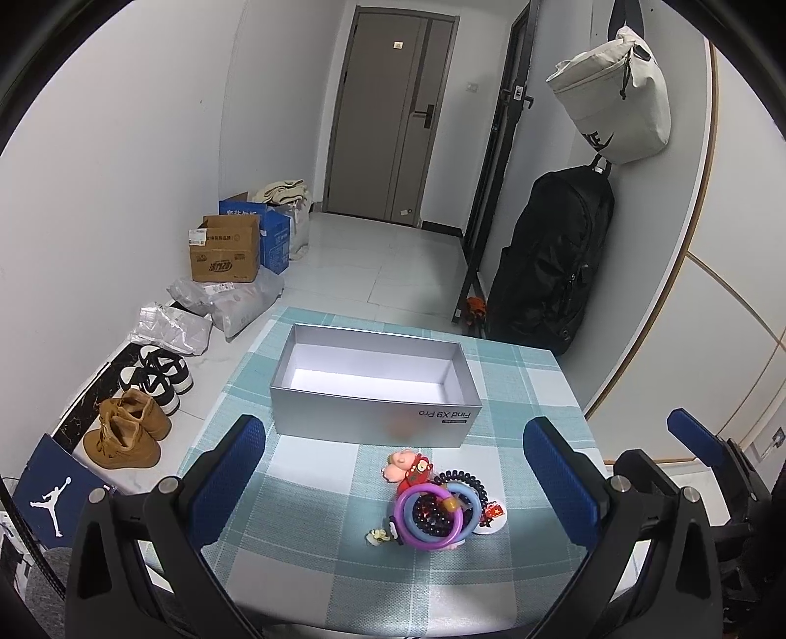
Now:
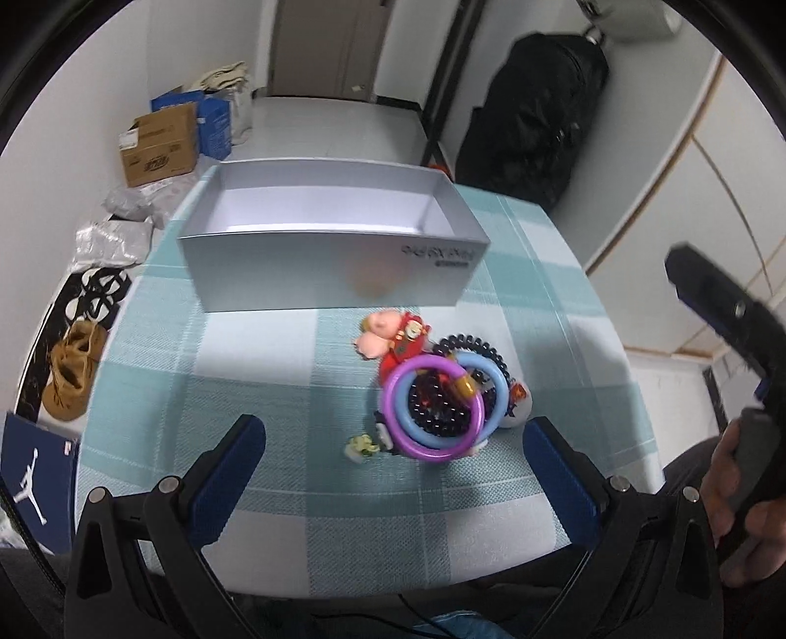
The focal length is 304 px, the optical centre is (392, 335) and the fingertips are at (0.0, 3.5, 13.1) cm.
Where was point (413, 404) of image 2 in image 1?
[416, 513]
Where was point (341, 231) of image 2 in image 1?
[379, 400]
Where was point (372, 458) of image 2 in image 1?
[384, 544]
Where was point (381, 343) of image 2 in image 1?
[400, 473]
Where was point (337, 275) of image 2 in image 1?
[375, 424]
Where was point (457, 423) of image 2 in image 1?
[445, 528]
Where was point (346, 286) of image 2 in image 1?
[381, 431]
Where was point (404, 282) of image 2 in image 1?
[422, 431]
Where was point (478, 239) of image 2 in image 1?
[473, 405]
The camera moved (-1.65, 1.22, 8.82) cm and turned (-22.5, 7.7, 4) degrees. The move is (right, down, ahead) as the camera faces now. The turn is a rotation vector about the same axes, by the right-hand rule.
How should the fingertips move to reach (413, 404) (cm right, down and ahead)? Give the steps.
Same point in image 1: (416, 513)
Lens distortion: too large to triangulate
Depth by eye ≈ 16.0 cm
Right of the camera = (x - centre x) × depth / focal length = (413 - 392) × 16.0 / 304 = 1.1 cm
Down from the camera = (y - centre y) × depth / focal length = (404 - 335) × 16.0 / 304 = 3.6 cm
From the fingertips = (right, down, depth) - fingertips = (1.1, 3.6, 16.0) - (0.0, 3.5, 13.1) = (1.1, 0.1, 2.9) cm
Between the fingers? no
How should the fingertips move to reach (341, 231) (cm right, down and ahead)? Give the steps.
Same point in image 1: (379, 400)
Lens distortion: too large to triangulate
Depth by eye ≈ 14.8 cm
Right of the camera ≈ -2.6 cm
Down from the camera ≈ -5.4 cm
From the fingertips = (right, down, depth) - fingertips = (-2.6, -5.4, 14.8) - (0.0, 3.5, 13.1) = (-2.6, -8.9, 1.7) cm
Between the fingers? no
